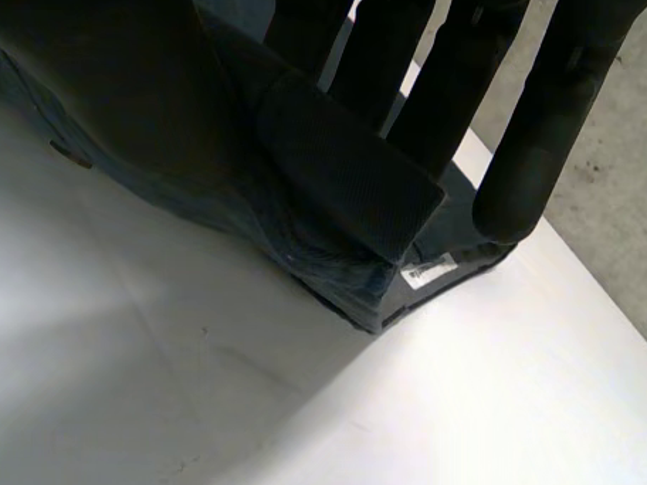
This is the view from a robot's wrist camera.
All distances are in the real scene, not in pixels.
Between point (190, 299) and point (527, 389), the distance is 24 centimetres.
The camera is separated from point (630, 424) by 43 centimetres.
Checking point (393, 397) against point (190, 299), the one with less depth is point (190, 299).
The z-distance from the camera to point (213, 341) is 23 centimetres.
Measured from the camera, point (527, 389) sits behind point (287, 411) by 13 centimetres.
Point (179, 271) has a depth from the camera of 24 centimetres.
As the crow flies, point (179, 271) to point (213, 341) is 3 centimetres.
